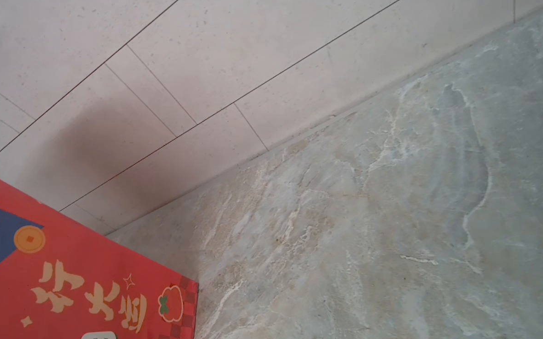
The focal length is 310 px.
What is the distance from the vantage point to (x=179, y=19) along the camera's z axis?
0.346m

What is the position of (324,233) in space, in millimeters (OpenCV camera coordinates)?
(52, 61, 305)

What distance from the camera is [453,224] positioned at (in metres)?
0.247

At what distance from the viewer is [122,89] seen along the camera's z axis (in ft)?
1.264

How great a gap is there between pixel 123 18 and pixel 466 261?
388 mm

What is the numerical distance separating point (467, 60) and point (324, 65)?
0.150m

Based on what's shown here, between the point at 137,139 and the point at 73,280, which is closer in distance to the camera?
the point at 73,280

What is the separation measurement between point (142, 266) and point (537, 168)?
13.39 inches

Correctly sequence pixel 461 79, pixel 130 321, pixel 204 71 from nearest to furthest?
pixel 130 321, pixel 461 79, pixel 204 71

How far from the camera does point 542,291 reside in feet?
0.646

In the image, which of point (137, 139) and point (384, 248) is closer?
point (384, 248)

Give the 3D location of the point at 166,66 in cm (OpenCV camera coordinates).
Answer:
(-12.8, -11.5, 37.4)

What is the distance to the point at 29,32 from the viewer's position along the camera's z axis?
0.332 meters

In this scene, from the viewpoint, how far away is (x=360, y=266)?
26.7 cm

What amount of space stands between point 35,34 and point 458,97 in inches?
17.66

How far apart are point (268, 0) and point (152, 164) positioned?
26.7 centimetres

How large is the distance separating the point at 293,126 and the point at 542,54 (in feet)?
0.864

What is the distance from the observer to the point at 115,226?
533 millimetres

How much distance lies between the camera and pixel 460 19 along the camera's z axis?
0.358m

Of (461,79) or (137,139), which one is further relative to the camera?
(137,139)

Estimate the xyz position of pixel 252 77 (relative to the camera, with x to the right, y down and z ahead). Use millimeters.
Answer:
(-25, -107, 396)

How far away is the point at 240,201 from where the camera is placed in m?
0.400

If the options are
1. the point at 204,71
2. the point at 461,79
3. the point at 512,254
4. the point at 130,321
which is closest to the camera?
the point at 512,254
